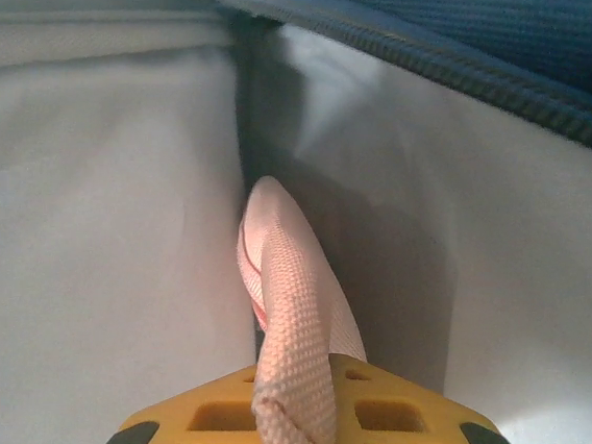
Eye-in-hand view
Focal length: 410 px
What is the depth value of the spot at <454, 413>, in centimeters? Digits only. 6.5
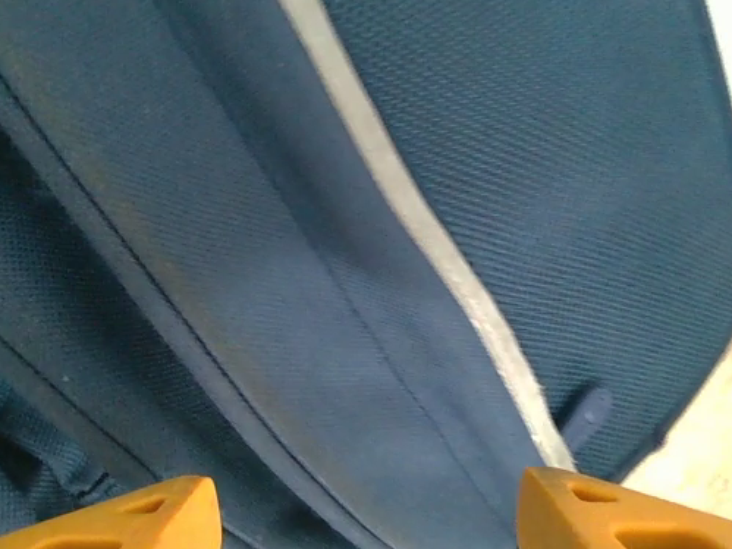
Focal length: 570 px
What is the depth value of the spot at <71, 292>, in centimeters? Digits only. 9.7
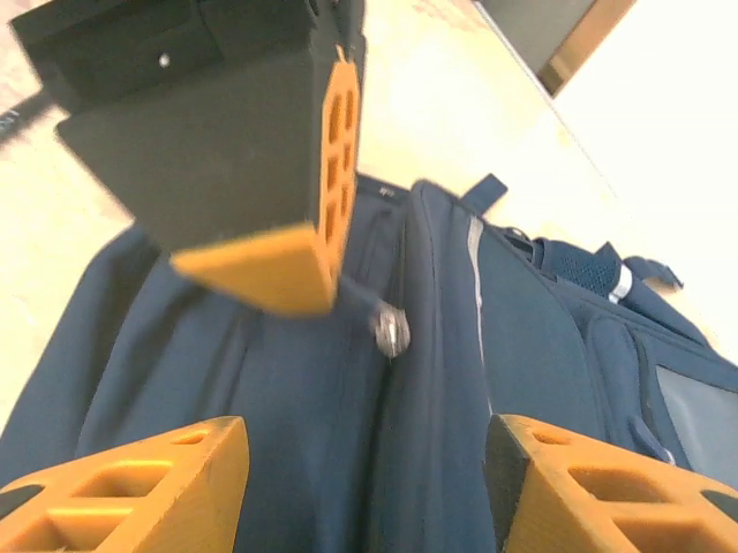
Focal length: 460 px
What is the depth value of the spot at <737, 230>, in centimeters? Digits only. 51.2
